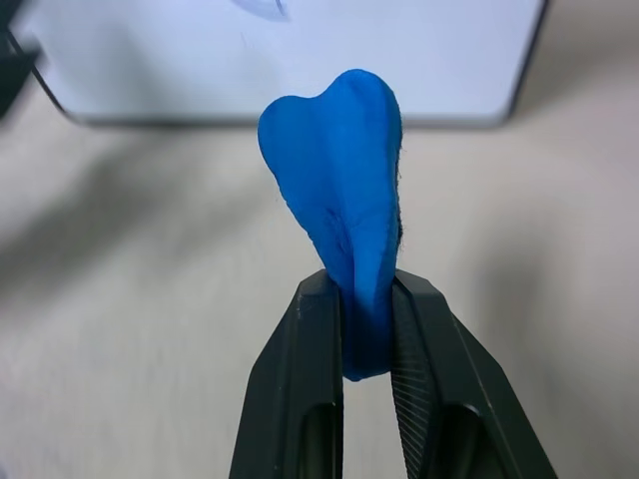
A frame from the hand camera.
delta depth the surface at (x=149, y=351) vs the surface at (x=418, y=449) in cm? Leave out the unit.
12.0
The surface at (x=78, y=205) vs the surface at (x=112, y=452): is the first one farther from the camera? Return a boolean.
true
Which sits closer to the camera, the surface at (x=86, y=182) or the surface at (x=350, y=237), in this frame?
surface at (x=350, y=237)
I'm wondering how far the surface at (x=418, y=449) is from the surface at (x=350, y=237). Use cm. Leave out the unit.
4.3
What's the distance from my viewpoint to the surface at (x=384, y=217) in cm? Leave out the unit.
8.7
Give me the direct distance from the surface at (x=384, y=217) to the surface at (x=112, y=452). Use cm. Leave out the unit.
15.9
